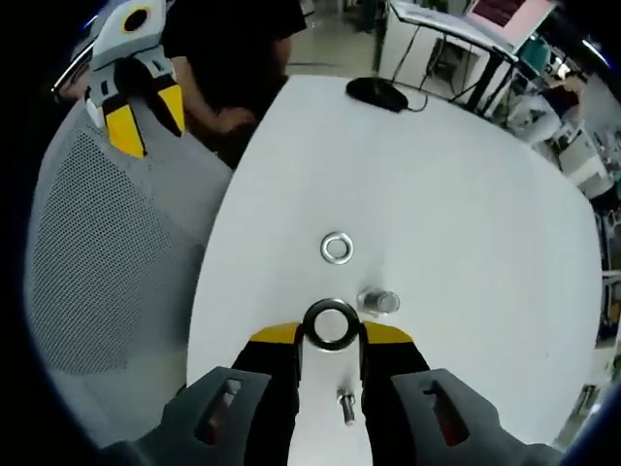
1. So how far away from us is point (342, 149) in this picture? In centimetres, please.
26.7
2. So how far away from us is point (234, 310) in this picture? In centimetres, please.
20.3
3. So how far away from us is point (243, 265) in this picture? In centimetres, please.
21.9
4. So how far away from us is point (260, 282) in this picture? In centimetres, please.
21.3
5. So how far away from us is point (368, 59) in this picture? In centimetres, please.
173.8
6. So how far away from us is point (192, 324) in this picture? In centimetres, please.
19.5
